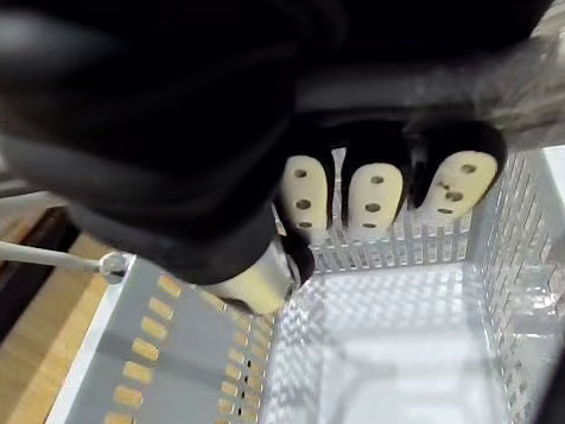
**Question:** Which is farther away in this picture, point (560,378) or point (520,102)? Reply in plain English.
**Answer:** Point (560,378) is deeper.

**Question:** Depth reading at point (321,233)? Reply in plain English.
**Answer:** Its depth is about 10.3 centimeters.

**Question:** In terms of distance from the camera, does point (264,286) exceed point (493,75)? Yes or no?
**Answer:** yes

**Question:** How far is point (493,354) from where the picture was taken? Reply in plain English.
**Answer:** It's 28.8 centimeters away.

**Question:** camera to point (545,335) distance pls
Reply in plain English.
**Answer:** 15.8 centimeters, roughly.

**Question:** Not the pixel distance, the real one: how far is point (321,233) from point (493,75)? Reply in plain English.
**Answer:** Best guess: 5.5 centimeters.

